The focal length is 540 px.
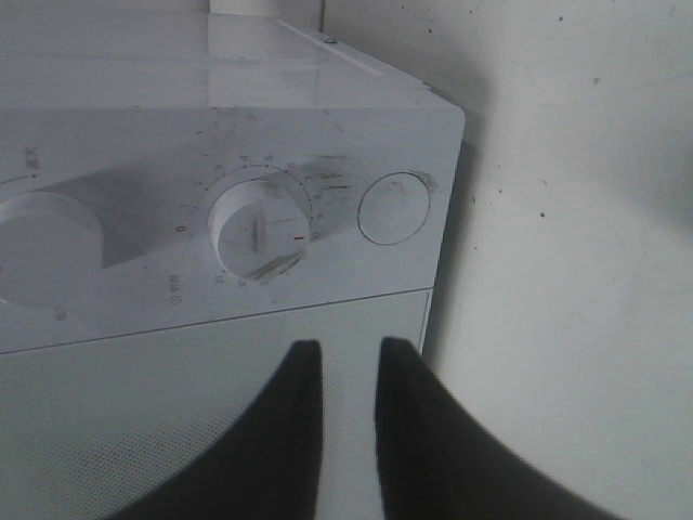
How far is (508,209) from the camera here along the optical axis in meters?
0.239

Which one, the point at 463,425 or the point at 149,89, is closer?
the point at 463,425

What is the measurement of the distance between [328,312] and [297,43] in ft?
0.623

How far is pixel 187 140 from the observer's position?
197 mm

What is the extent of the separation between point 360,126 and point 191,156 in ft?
0.221

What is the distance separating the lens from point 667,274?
168mm

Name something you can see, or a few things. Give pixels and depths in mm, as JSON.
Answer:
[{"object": "knob", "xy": [259, 231], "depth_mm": 205}]

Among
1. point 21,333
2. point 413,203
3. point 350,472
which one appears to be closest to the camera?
point 21,333

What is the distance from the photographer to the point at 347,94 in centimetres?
23.1

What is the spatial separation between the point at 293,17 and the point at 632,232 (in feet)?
1.376

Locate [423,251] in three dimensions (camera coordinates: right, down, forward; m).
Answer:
(0.037, 0.006, 0.260)

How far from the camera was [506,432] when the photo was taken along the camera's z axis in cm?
25.2

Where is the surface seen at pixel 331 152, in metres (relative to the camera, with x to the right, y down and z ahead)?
(-0.006, -0.035, 0.219)

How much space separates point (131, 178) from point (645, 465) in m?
0.201

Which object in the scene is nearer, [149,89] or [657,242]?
[657,242]

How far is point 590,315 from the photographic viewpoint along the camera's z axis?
0.198 m

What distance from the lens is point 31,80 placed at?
0.661 feet

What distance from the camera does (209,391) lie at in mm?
251
